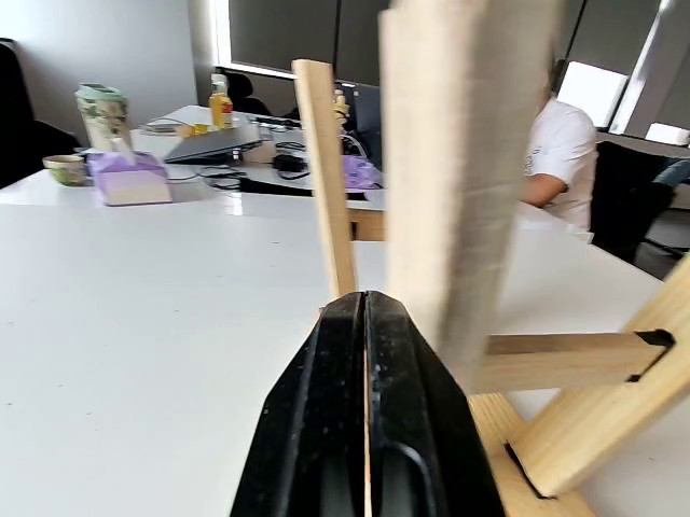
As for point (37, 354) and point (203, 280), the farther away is point (203, 280).
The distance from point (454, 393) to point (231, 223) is 541 millimetres.
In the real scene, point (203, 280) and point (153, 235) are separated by 147 millimetres, point to point.
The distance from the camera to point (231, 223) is 540 millimetres.
